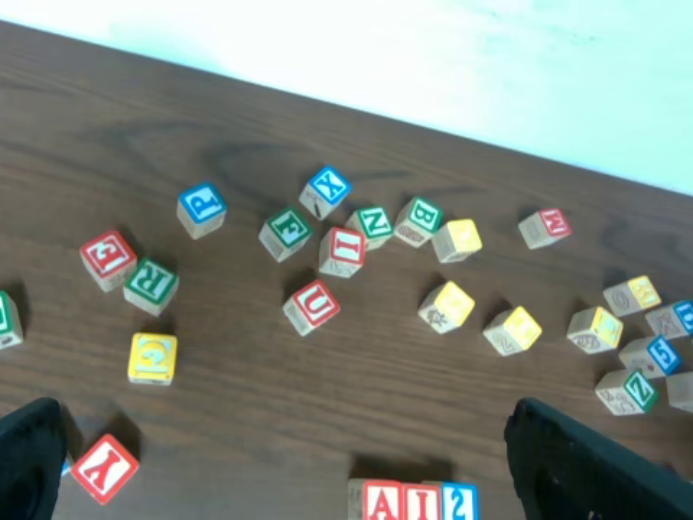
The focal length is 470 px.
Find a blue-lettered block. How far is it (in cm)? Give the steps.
Position in the image: (199, 207)
Opposite edges: (188, 189), (213, 230)
Span in pixels = √((213 - 188)² + (230 - 189)²) = 48 px
Actual span ≈ 3.8 cm
Distance from the camera = focal length · actual span / span in pixels = 470 · 3.8 / 48 = 37.2 cm
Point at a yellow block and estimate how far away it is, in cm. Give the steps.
Position in the image: (520, 325)
Opposite edges: (509, 314), (535, 340)
Span in pixels = √((535 - 509)² + (340 - 314)²) = 37 px
Actual span ≈ 3.1 cm
Distance from the camera = focal length · actual span / span in pixels = 470 · 3.1 / 37 = 39.4 cm
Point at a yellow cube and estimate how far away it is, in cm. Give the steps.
Position in the image: (152, 366)
Opposite edges: (150, 382), (155, 334)
Span in pixels = √((155 - 150)² + (382 - 334)²) = 48 px
Actual span ≈ 3.3 cm
Distance from the camera = focal length · actual span / span in pixels = 470 · 3.3 / 48 = 32.3 cm
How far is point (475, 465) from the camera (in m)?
0.38
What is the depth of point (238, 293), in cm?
38.7
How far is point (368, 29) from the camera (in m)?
0.41
